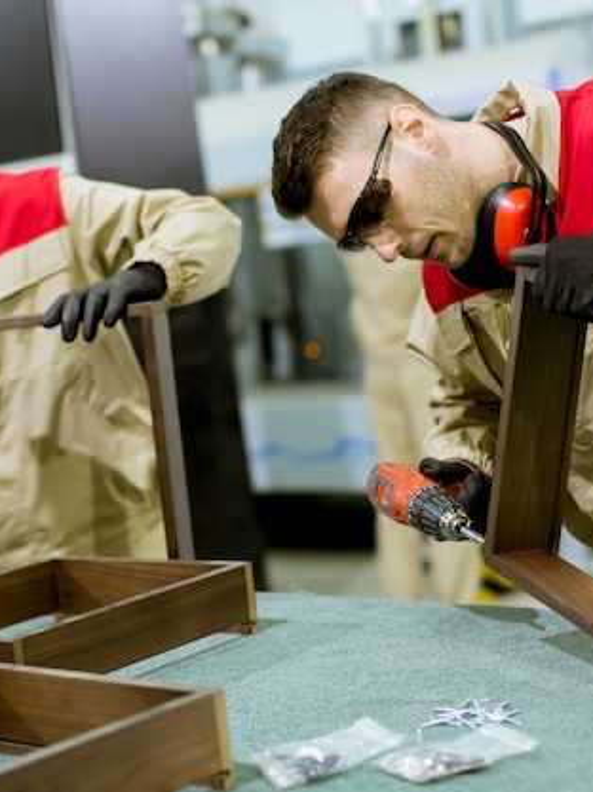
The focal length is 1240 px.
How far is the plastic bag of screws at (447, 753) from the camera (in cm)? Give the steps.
Endpoints: (388, 774), (526, 735)
Real span ≈ 13.9 cm
Span in pixels = sqrt((526 - 388)^2 + (774 - 735)^2) = 143 px
Depth = focal length * real span / span in pixels = 1240 * 13.9 / 143 = 120.5 cm
